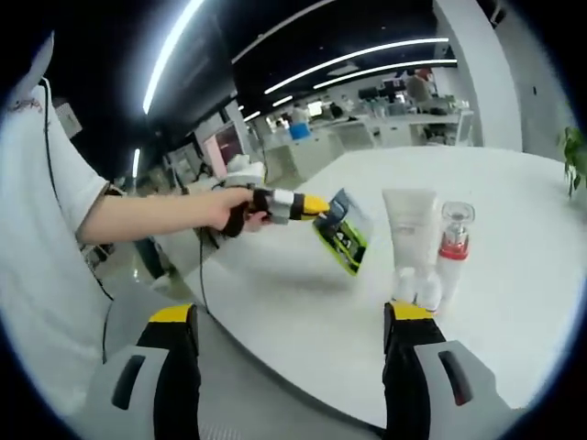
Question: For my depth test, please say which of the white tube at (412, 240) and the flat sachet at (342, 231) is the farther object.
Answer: The flat sachet, by depth.

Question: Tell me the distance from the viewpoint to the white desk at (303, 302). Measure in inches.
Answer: Around 13.1 inches.

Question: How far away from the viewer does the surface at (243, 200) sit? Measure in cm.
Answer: 30.9 centimetres or so.

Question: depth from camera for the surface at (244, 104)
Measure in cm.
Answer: It's roughly 484.0 centimetres from the lens.

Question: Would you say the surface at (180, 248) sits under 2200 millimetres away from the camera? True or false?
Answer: True.

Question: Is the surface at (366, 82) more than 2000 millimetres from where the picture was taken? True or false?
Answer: True.

